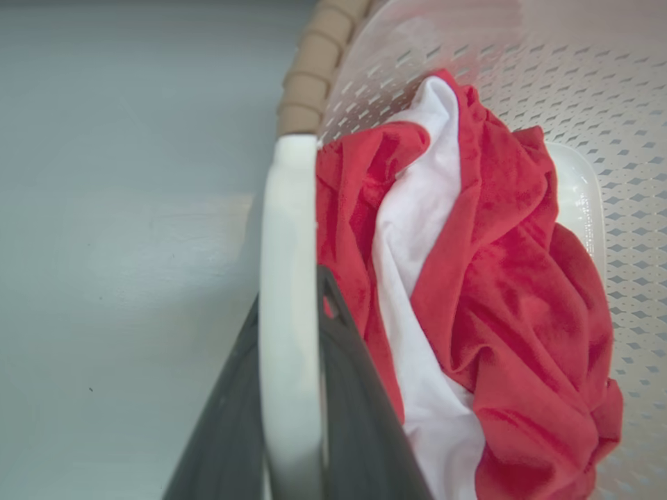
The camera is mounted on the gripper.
Does the spot at pixel <428, 144> appear closer to the camera than the spot at pixel <505, 257> in this picture? Yes or no?
Yes

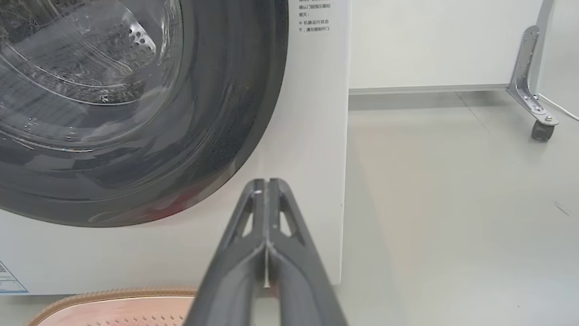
Does the spot at pixel <361, 116> appear closer to the camera than the spot at pixel <327, 172> in this picture? Yes or no?
No

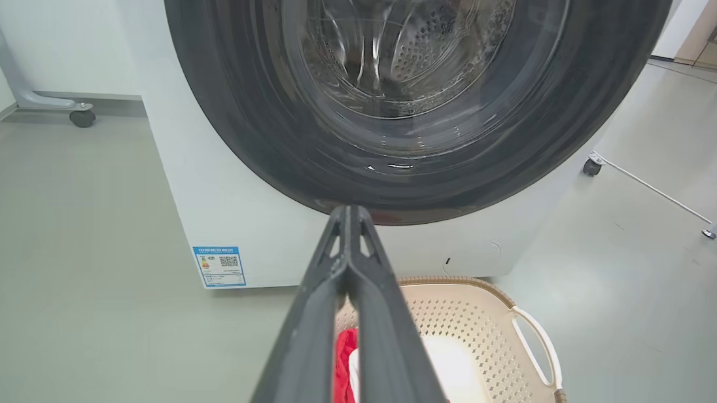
Does the spot at pixel <426, 30> appear closer to the camera than the spot at pixel <140, 365> in this picture? Yes or no?
Yes

